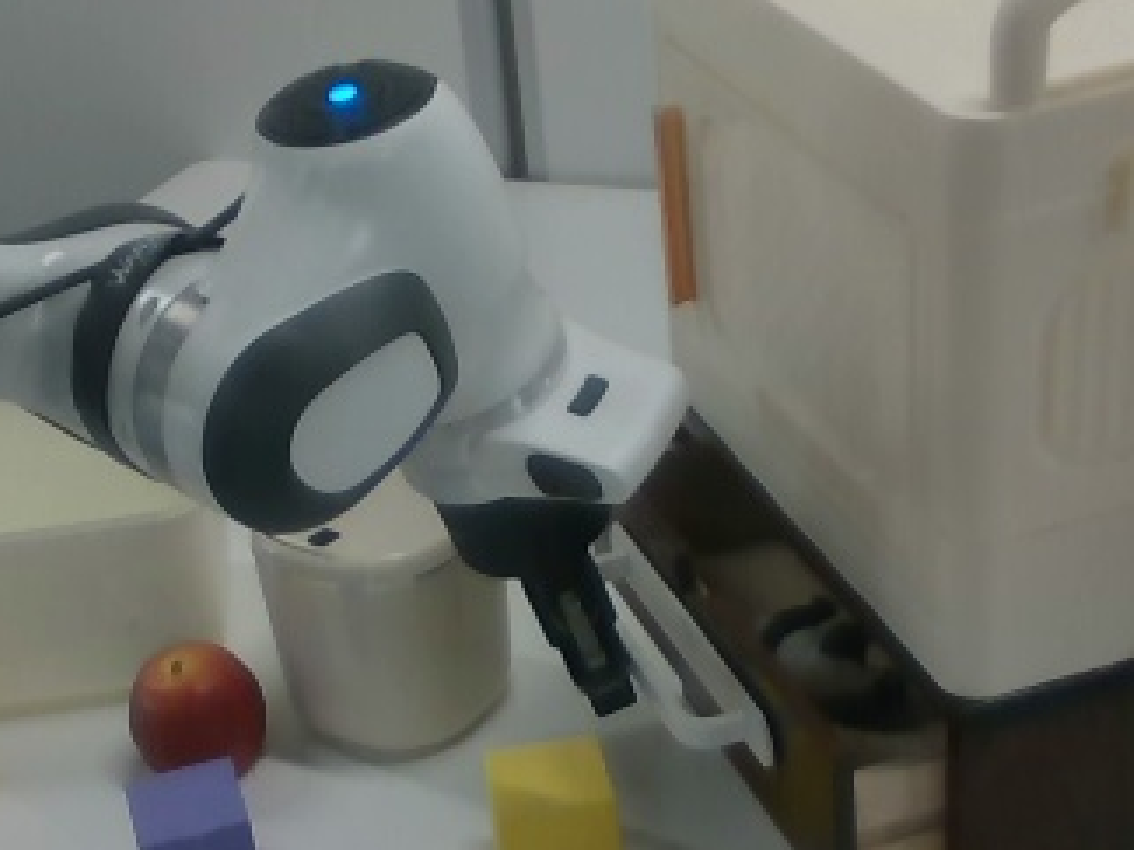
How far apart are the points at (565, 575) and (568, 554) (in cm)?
1.1
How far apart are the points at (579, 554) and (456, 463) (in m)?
0.083
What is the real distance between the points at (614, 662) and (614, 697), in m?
0.083
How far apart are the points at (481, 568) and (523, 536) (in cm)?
3.2
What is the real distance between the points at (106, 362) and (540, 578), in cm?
22.0
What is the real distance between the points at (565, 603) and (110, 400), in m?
0.232
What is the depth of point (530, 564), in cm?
91.4
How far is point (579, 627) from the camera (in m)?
0.933
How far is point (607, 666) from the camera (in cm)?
93.0
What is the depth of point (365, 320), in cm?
77.2
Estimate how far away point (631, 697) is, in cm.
102.5
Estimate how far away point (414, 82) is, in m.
0.782
